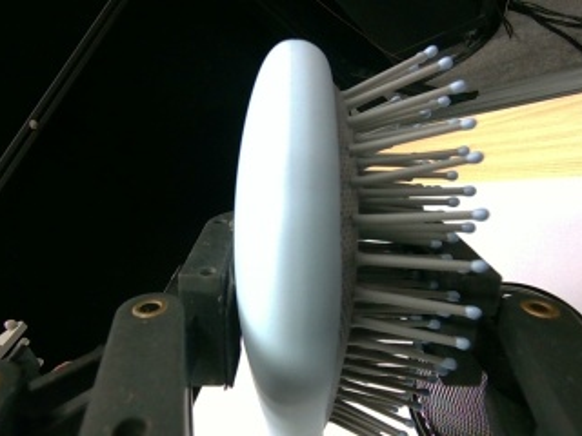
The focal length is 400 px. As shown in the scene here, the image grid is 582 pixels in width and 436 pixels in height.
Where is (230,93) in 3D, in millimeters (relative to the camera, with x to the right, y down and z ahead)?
(-194, -397, 1257)

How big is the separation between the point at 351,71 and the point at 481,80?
0.450 m

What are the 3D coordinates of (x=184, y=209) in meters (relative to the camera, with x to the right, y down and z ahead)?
(-0.325, -0.025, 1.205)

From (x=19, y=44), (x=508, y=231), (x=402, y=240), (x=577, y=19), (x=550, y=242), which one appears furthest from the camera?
(x=577, y=19)

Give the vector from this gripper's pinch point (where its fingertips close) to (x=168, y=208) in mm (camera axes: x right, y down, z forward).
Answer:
(-375, -36, 1067)

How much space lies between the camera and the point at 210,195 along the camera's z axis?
1.249 meters

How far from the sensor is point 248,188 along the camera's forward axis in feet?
0.234

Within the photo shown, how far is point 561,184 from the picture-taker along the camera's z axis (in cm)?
29.6

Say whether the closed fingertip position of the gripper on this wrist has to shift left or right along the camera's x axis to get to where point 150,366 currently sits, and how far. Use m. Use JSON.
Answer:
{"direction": "left", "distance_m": 0.029}

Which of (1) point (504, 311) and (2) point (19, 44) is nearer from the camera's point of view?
(1) point (504, 311)

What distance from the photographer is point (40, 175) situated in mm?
991

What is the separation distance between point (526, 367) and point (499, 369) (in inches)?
0.45

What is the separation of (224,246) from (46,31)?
46.00 inches

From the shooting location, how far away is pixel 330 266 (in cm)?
6.6

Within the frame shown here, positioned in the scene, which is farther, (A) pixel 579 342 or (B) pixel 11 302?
(B) pixel 11 302

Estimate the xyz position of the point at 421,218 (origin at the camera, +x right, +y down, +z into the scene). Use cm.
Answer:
(2.6, 0.0, 8.0)

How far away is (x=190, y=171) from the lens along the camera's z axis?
120.6 cm

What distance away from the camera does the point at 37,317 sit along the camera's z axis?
3.348 feet

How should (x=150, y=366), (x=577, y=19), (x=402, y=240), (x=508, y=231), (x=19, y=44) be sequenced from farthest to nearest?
(x=577, y=19) > (x=19, y=44) > (x=508, y=231) > (x=402, y=240) > (x=150, y=366)

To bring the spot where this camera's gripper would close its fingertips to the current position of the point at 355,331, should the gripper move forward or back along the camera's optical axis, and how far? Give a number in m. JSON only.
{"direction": "back", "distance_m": 0.029}

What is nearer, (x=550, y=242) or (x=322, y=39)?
(x=550, y=242)

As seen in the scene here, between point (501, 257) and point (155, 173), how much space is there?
1024mm

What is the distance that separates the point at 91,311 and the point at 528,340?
1.210 meters

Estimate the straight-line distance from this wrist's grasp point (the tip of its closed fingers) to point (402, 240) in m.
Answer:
0.033

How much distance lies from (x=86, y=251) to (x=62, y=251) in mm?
57

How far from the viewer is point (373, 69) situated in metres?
1.504

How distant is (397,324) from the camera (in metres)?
0.080
